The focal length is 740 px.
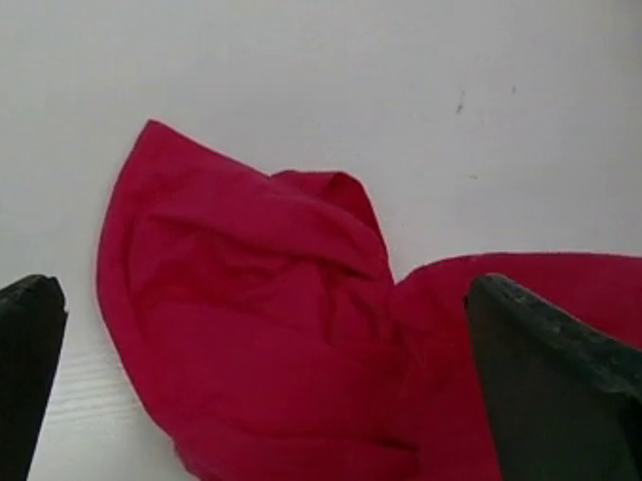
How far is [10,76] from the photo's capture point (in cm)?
46.7

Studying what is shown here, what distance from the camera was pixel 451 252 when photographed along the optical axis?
0.494 metres

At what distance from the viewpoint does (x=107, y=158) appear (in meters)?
0.466

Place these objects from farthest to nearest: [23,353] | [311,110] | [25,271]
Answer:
[311,110]
[25,271]
[23,353]

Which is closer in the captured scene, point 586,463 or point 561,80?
point 586,463

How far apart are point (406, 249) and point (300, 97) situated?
0.125 m

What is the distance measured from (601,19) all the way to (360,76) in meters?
0.200

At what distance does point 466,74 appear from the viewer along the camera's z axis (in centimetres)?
53.0

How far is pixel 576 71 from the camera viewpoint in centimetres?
54.8

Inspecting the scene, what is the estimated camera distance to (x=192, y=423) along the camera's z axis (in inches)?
16.00

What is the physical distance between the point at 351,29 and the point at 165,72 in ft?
0.443

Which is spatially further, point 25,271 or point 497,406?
point 25,271

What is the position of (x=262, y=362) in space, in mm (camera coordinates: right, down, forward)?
(-33, 67, 414)

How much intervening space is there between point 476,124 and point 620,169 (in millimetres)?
110

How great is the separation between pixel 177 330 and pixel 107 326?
4.1 cm

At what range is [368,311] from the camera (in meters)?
0.435

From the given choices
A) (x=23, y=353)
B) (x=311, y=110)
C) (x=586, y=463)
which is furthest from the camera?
(x=311, y=110)

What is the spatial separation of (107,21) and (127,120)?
73mm

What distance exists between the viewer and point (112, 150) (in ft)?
1.534

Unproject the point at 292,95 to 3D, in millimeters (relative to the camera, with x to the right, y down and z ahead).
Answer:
(-19, -99, 500)

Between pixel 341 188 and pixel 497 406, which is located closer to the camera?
pixel 497 406

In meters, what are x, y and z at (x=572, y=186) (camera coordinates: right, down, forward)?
(0.176, -0.038, 0.524)

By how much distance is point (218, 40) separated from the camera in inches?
19.69
